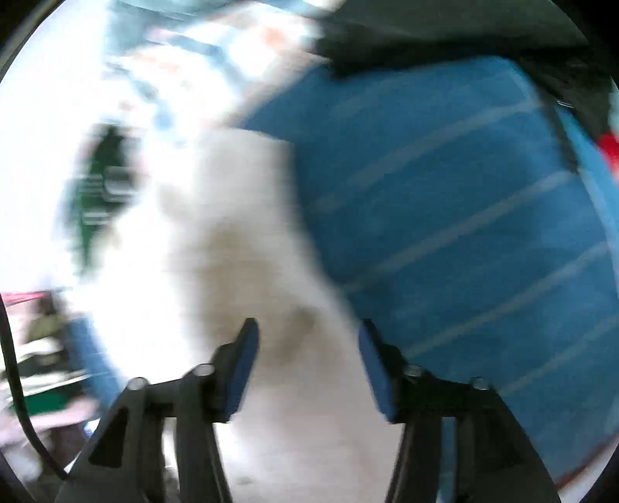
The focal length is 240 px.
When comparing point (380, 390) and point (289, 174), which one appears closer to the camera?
point (380, 390)

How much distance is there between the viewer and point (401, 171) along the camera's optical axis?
13.9 cm

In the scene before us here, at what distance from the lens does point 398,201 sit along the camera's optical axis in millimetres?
141

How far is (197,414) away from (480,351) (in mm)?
155

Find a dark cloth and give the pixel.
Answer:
[444, 30]

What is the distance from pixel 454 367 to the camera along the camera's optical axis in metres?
0.122

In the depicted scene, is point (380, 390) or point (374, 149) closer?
point (380, 390)

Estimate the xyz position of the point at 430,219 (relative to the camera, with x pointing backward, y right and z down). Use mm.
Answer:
(-132, 75, -28)

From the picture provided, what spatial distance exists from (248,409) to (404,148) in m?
0.198

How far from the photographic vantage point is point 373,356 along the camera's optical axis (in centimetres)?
8.7

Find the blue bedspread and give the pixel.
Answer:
(464,231)

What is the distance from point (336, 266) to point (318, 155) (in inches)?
3.21

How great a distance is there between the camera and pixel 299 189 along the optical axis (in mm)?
167

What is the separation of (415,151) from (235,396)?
0.168m

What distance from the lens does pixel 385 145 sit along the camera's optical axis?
143 millimetres

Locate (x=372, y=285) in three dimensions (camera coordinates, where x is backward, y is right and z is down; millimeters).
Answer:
(-147, 40, 13)

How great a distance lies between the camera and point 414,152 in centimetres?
13.6

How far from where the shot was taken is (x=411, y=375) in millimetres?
70
